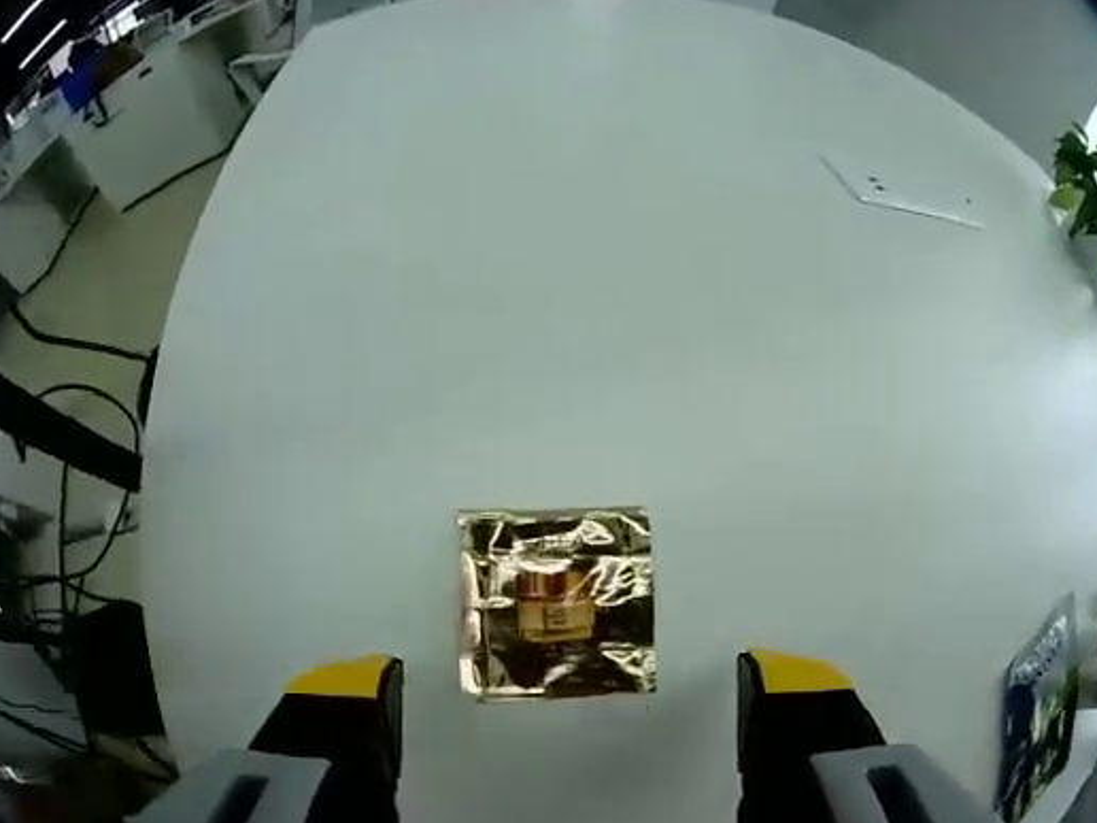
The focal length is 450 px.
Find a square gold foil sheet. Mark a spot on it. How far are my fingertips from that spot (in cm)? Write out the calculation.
Where the fingertips would meet: pixel (544, 628), depth ≈ 12.4 cm
Square gold foil sheet: pixel (555, 626), depth ≈ 13.8 cm
Ahead = object depth - fingertip depth = 13.8 - 12.4 = 1.4 cm
Right of the fingertips ≈ 0.4 cm
Down from the fingertips ≈ 0.5 cm
Total distance = √(ahead² + right² + down²) = √(1.4² + 0.4² + 0.5²) = 1.5 cm
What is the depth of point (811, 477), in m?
0.156
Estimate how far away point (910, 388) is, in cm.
17.2
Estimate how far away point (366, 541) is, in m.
0.146
